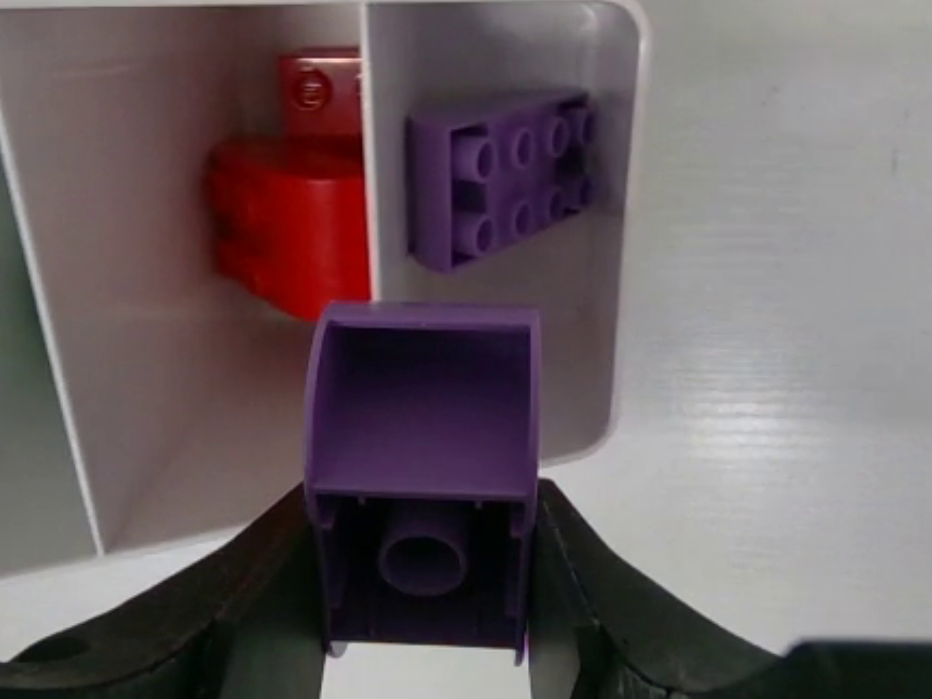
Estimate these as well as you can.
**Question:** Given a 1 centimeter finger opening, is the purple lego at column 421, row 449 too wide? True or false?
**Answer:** True

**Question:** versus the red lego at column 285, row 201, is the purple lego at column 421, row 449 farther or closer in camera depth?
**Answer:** Closer

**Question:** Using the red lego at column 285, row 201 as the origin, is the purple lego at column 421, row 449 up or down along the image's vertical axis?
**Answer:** Down

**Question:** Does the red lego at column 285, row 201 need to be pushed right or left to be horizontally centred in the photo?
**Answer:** Right

